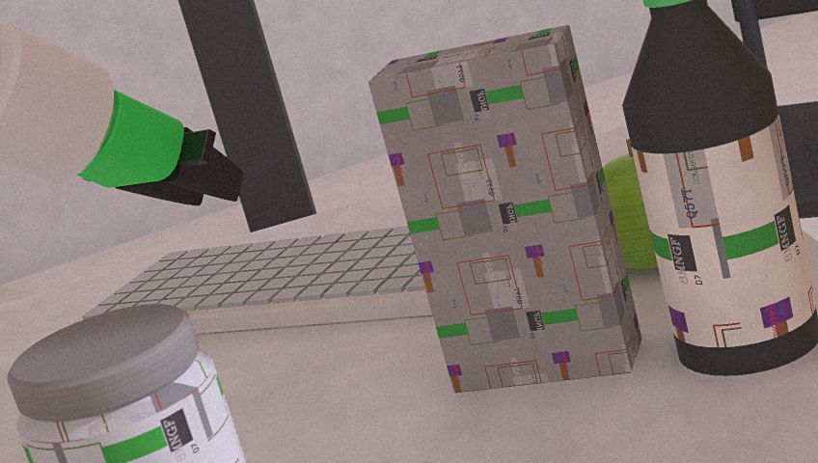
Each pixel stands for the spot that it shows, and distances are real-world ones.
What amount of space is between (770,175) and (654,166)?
52 mm

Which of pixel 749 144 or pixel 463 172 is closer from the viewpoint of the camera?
pixel 749 144

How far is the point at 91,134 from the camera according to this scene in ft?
2.501

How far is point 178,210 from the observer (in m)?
4.335

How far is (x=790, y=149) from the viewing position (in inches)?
79.69

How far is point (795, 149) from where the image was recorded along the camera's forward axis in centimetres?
201.9

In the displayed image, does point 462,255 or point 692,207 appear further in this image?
point 462,255

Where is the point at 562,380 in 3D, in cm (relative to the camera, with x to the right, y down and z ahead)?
(7.7, 7.4, 73.8)

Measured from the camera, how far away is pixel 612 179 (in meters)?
0.827

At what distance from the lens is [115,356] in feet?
1.645

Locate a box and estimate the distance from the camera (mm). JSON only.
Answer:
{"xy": [509, 211], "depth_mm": 712}

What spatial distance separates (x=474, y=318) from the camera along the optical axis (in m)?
0.739

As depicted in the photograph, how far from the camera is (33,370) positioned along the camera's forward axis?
510 mm

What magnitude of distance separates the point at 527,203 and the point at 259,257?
0.347m

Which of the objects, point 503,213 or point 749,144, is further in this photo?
point 503,213

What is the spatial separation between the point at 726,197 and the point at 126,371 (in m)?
0.299

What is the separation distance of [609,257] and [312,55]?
369.5 cm

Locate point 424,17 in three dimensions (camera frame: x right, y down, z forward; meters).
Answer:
(0.048, -0.640, 4.430)
